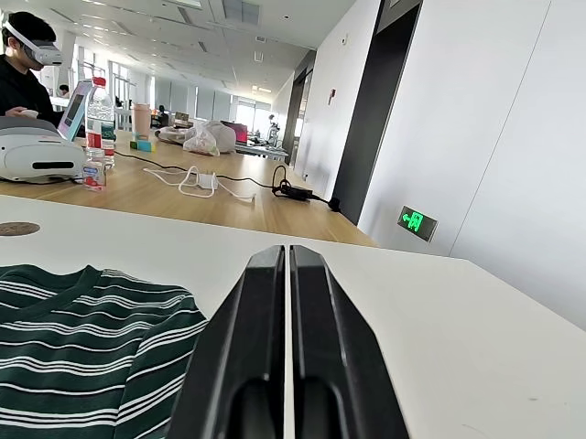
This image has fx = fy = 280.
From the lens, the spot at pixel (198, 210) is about 563 mm away.
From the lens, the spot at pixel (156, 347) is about 202 mm away.
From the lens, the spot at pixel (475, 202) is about 1201 mm away.
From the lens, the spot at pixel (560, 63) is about 906 mm away.
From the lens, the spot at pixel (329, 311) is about 65 mm away.
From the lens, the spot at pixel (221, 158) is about 1294 mm away.
